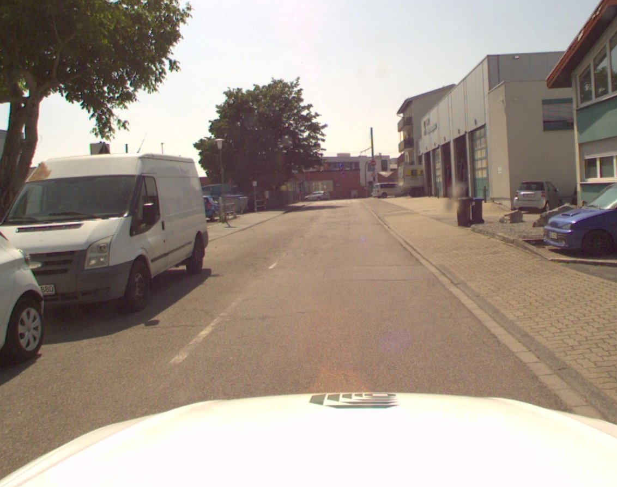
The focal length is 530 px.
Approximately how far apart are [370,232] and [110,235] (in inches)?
480

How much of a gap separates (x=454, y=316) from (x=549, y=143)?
78.8 ft

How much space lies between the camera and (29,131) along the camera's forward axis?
1467 cm

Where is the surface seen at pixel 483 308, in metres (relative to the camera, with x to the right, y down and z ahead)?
(2.20, 0.79, 6.53)

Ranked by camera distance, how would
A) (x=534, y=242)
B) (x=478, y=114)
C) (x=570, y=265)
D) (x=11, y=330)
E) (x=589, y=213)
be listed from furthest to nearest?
(x=478, y=114)
(x=534, y=242)
(x=589, y=213)
(x=570, y=265)
(x=11, y=330)

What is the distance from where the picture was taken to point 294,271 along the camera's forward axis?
33.8ft

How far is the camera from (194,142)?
171 feet

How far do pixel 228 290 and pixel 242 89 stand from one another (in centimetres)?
4331

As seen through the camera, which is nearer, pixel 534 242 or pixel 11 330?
pixel 11 330

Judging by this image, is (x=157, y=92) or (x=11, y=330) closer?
(x=11, y=330)

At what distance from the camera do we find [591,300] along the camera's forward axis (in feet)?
20.5

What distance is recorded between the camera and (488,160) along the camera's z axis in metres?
31.2

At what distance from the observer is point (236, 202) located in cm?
3312

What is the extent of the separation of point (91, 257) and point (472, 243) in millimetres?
8612

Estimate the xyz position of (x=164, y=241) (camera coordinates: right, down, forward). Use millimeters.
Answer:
(-2238, -57, 8627)

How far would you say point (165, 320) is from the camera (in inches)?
274

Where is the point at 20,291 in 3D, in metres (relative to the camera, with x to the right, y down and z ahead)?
(-2.76, 0.44, 5.41)

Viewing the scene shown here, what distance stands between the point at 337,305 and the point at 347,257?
194 inches

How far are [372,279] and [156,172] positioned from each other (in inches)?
155

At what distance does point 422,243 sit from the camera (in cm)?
1360

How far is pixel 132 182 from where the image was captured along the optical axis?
8.80 meters

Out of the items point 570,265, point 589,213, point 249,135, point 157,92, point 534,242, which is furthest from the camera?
point 249,135

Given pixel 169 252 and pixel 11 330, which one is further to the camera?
pixel 169 252
